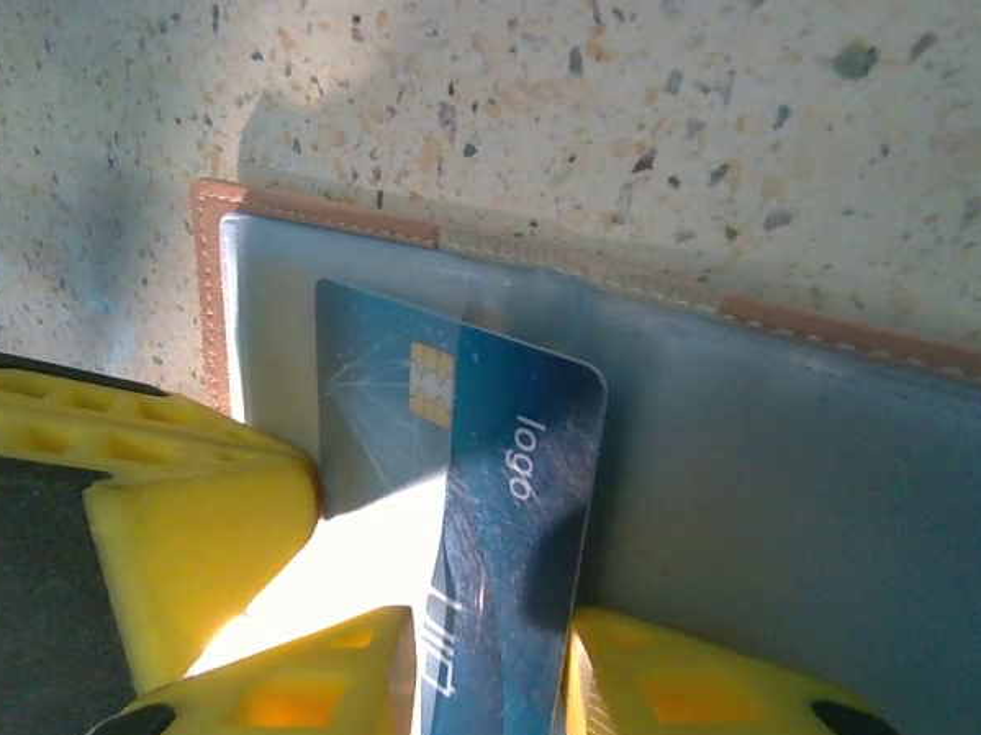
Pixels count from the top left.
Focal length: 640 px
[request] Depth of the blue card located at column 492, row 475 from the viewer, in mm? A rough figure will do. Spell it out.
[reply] eighty-seven millimetres
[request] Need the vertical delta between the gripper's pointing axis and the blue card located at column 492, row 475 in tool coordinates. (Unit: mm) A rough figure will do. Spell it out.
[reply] twenty-five millimetres up
